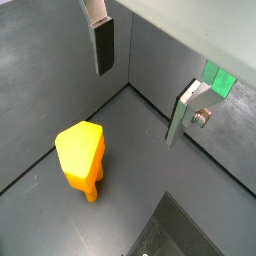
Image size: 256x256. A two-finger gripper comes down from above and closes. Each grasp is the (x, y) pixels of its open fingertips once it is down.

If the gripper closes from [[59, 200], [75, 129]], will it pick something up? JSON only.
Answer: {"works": true}

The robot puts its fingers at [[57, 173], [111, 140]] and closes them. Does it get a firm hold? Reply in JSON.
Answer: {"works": true}

